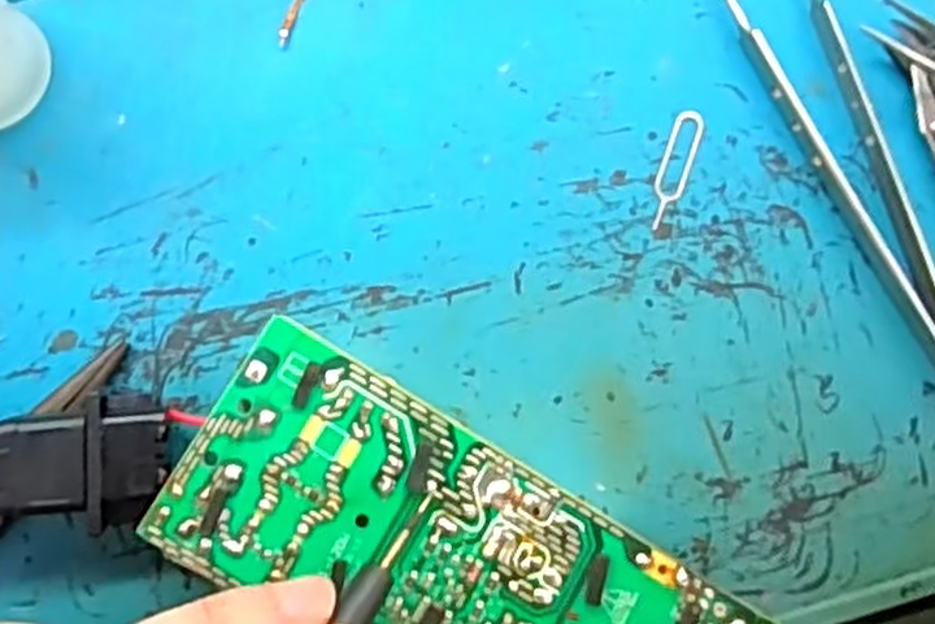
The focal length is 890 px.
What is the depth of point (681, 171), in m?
0.231
